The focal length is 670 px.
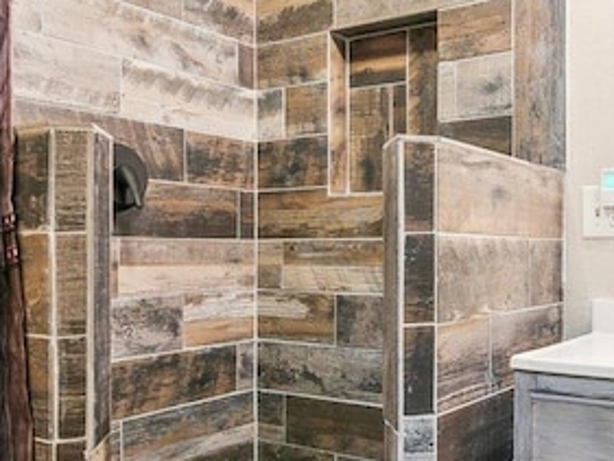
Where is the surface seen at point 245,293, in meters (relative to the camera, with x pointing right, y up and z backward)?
(-0.20, -0.23, -2.41)

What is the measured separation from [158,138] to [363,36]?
0.76m

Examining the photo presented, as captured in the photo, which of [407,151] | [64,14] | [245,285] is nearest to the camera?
[407,151]

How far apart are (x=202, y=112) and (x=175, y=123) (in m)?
0.11

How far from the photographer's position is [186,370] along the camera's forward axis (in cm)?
221

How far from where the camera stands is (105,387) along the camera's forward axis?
132cm

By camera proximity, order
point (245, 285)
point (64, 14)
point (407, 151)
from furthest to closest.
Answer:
point (245, 285)
point (64, 14)
point (407, 151)

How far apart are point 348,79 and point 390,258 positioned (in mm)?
1205

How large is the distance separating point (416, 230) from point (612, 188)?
75 centimetres

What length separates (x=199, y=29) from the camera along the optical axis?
234cm

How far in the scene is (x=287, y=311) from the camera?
2.36m

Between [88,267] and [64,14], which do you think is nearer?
[88,267]

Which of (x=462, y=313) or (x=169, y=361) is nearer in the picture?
(x=462, y=313)

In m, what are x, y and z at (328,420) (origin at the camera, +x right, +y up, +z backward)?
(0.08, -0.64, -2.22)

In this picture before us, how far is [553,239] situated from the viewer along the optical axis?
1741 mm

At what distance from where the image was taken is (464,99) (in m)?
1.99

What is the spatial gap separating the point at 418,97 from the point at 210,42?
73 centimetres

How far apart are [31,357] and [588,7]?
5.22 ft

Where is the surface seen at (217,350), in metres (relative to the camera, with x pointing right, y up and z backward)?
(-0.28, -0.41, -2.31)

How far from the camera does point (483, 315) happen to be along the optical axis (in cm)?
142

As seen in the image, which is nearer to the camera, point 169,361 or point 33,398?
point 33,398

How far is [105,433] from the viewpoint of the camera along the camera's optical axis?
1336mm

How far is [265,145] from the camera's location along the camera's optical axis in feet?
8.10
